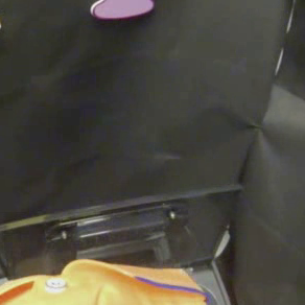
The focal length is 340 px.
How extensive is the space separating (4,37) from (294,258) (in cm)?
92.1

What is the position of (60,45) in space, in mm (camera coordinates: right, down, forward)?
(-161, -238, 594)

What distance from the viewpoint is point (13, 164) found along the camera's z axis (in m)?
0.787

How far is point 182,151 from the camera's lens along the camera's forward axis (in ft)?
2.985

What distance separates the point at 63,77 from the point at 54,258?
0.412m

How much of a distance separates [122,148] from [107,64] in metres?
0.290

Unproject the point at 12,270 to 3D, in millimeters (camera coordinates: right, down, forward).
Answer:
(-204, 199, 441)

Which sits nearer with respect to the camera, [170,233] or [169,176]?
[170,233]

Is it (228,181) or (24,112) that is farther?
(228,181)

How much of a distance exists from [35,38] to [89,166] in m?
0.450

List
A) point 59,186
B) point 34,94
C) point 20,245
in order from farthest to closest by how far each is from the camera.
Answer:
point 59,186, point 34,94, point 20,245

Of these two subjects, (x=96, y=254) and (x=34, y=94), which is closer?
(x=96, y=254)

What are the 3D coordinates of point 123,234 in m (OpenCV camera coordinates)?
(-0.038, 0.131, 0.459)

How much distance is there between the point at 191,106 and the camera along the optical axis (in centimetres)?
82.5

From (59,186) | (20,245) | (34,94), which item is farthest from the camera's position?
(59,186)

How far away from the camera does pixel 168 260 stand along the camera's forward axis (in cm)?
53.6

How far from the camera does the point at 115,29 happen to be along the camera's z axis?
616mm

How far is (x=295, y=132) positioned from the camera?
2.556ft

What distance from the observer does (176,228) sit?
1.579 ft

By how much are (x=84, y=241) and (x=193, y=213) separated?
162 millimetres

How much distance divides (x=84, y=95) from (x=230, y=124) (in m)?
0.376

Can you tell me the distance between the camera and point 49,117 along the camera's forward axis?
0.723 metres

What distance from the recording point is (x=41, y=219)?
1.339 ft
